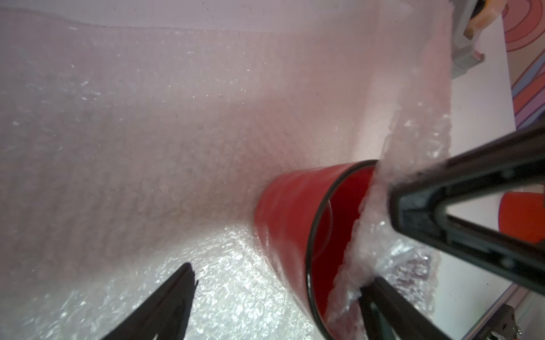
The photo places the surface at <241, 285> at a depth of 0.151 m.
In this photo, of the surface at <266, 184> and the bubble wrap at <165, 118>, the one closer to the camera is the bubble wrap at <165, 118>.
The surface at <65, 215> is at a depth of 0.111 m.
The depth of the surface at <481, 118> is 0.327 m.
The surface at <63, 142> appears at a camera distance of 0.111 m.
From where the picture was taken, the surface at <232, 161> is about 0.151 m away.
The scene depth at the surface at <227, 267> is 0.147 m.
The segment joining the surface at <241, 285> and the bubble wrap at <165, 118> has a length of 0.131 m.
